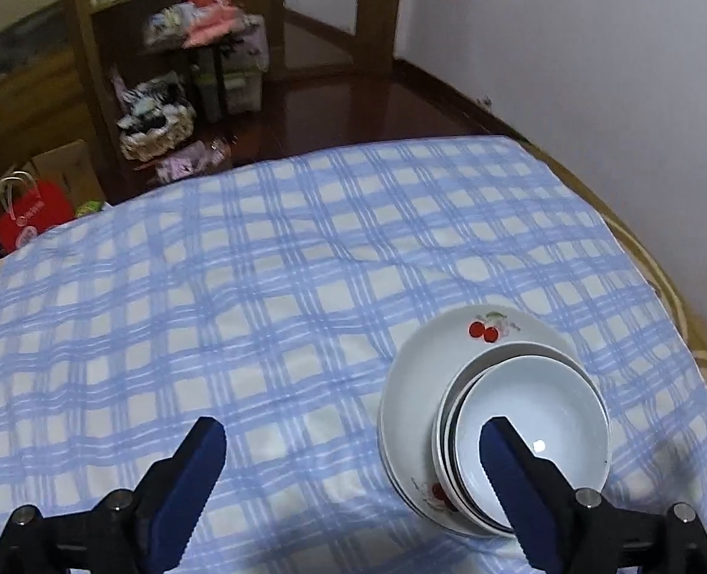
> What is the distance between the point at column 377, row 86 and the point at column 477, row 362, measured point to point?
a. 406.2 centimeters b. 815.1 centimeters c. 100.9 centimeters d. 202.4 centimeters
d.
> For this photo, is the point at column 306, row 471 or the point at column 377, row 86 closer to the camera?
a. the point at column 306, row 471 b. the point at column 377, row 86
a.
> If I'm looking through this camera, how far away is the point at column 413, row 284?
a. 18.3 centimeters b. 35.5 centimeters
b.
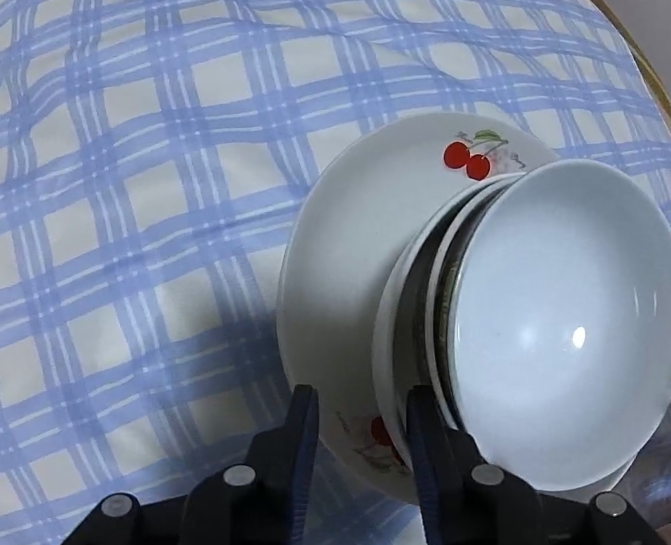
> What is the distance between the point at column 16, row 339 and the point at column 81, row 207, measured point to point?
a. 1.9 centimeters b. 1.0 centimeters c. 7.3 centimeters d. 3.7 centimeters
c.
> For this photo, is the point at column 81, row 207 or the point at column 569, row 208 closer to the camera?
a. the point at column 81, row 207 b. the point at column 569, row 208
b.
> If I'm looking through this camera, how far away is the point at column 16, row 339?
a. 31.2 centimeters b. 15.5 centimeters
b.
